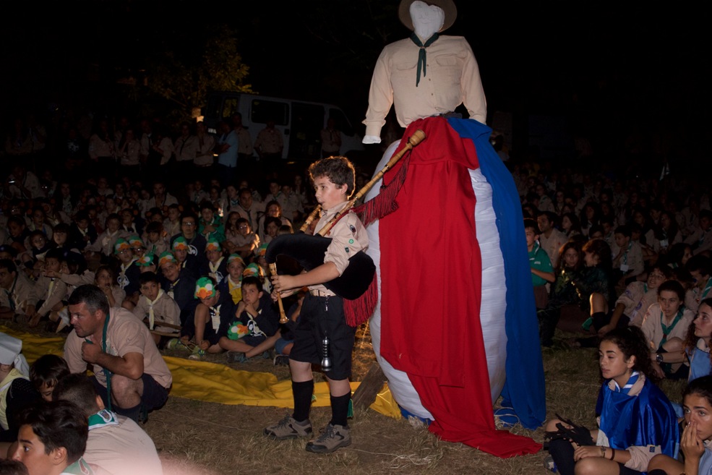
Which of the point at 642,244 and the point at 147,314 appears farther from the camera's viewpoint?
the point at 642,244

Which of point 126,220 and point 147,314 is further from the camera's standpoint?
point 126,220

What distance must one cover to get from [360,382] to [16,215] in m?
6.91

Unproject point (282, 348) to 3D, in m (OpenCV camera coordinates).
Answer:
(-0.66, 0.99, 6.14)

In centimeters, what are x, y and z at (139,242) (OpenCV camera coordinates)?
(-256, 6, 807)

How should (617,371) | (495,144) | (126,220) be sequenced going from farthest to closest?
(495,144) > (126,220) > (617,371)

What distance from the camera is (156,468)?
304 cm

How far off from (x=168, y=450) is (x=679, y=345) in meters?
3.92

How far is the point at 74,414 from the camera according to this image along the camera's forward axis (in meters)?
2.76

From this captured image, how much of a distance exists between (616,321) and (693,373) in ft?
7.81

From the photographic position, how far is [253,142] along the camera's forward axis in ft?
51.2

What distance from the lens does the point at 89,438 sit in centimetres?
296

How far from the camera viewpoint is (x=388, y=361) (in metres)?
4.43

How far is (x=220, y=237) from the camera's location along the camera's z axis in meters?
9.37

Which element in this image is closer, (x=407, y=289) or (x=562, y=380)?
(x=407, y=289)

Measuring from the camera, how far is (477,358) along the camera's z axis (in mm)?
4188

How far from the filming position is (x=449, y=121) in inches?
177

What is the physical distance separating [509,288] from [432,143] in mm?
1042

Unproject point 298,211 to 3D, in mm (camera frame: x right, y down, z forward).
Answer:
(-1015, -463, 12148)

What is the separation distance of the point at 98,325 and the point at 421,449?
2.15m

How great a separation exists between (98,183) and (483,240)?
9362 millimetres

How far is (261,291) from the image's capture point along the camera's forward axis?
667cm

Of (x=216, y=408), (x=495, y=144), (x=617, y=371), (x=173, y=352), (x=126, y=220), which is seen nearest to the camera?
(x=617, y=371)
